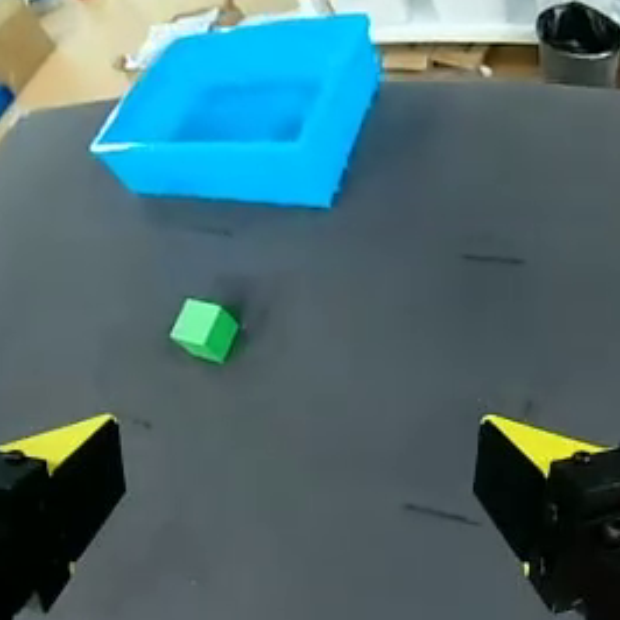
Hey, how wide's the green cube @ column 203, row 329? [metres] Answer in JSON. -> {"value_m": 0.042}
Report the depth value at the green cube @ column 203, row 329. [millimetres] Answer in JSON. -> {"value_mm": 307}
